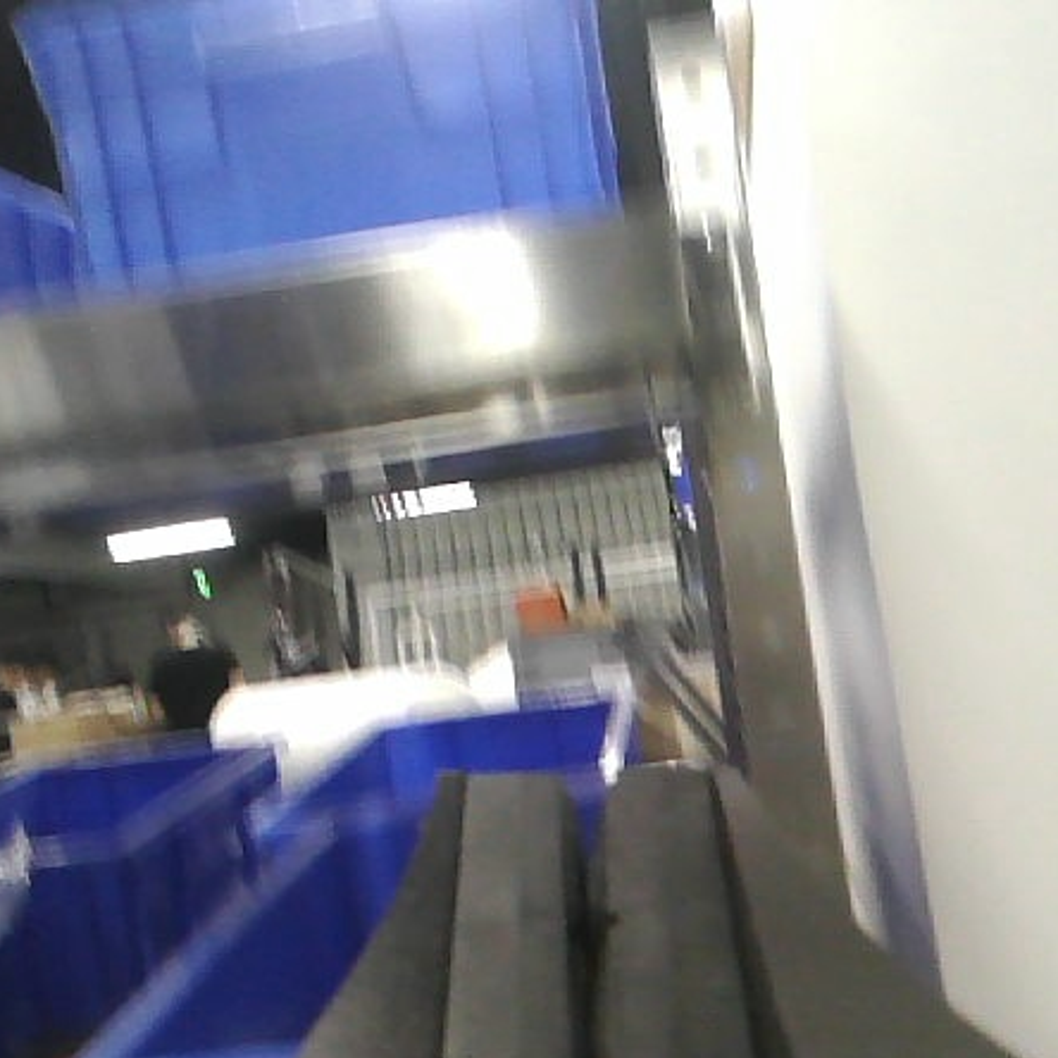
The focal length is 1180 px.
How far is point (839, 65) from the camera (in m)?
0.703
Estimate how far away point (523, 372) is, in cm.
58.8
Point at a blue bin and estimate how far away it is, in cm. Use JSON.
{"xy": [218, 125], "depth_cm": 71.4}
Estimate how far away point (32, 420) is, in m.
0.594
